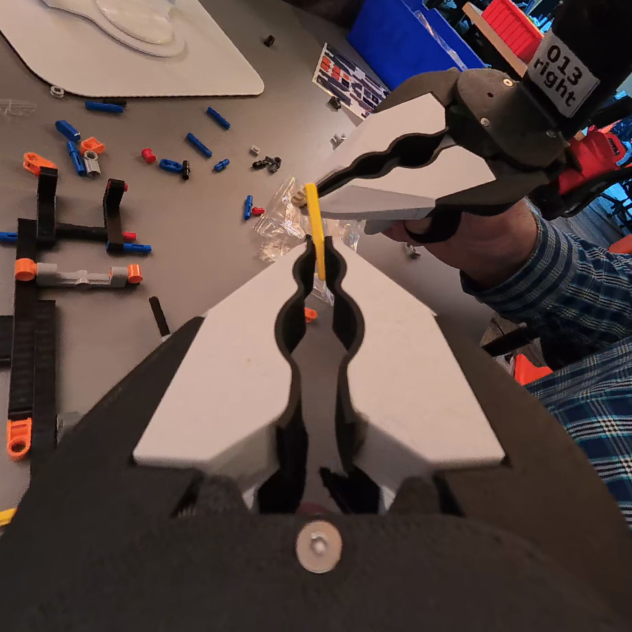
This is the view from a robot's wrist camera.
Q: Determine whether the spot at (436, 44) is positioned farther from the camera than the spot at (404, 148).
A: yes
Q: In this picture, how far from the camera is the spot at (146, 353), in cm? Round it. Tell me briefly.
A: Its depth is about 21 cm.
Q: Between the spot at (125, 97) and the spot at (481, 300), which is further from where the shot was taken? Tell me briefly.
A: The spot at (481, 300) lies farther out.
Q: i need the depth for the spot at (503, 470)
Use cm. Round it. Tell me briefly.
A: 6 cm.
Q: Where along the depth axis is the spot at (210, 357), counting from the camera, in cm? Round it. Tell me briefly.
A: Roughly 8 cm from the viewpoint.
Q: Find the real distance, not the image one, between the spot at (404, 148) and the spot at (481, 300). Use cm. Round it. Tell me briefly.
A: Roughly 20 cm.
